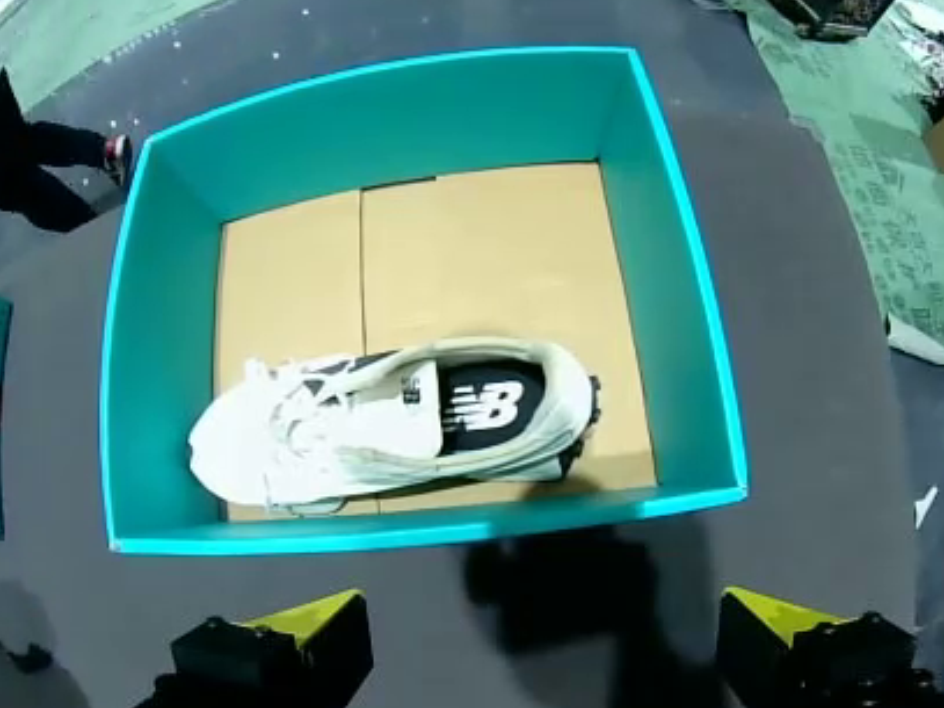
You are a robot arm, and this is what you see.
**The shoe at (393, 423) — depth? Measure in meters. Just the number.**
0.269

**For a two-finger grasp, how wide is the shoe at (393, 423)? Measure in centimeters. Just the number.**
8.0

